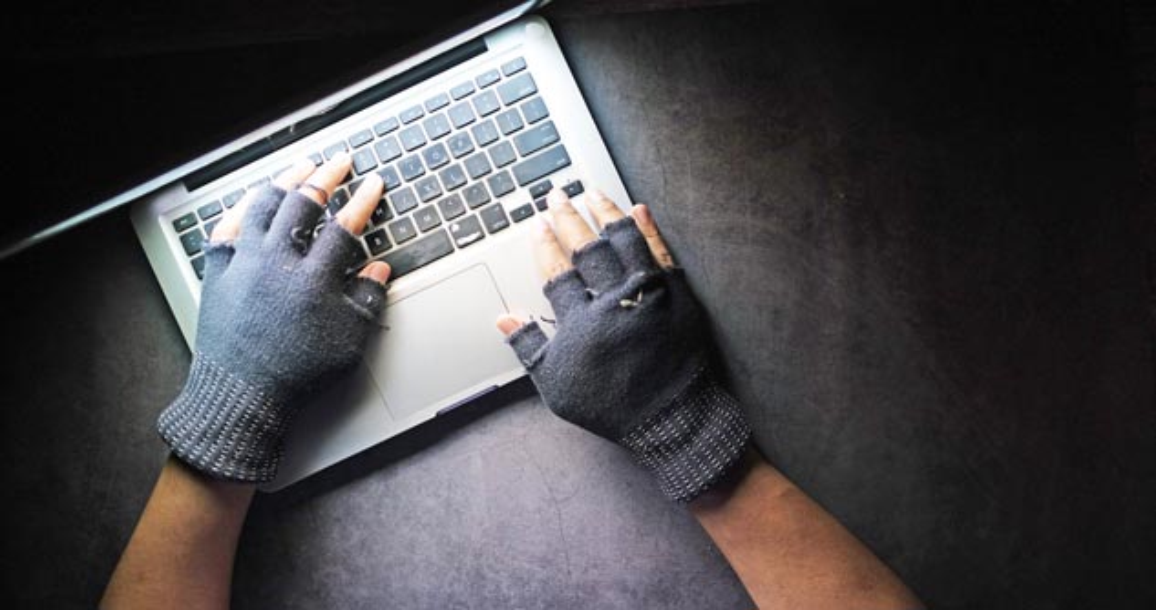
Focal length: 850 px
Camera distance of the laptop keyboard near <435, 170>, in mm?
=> About 573 mm.
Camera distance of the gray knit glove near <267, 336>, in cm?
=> It's 57.3 cm away.
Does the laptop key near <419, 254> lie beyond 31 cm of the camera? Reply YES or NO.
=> YES.
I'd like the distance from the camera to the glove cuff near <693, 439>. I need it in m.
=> About 0.578 m.
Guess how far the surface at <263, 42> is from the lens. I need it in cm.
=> Its depth is about 57.5 cm.
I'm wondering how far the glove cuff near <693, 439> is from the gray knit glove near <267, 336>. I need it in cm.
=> My estimate is 29.7 cm.
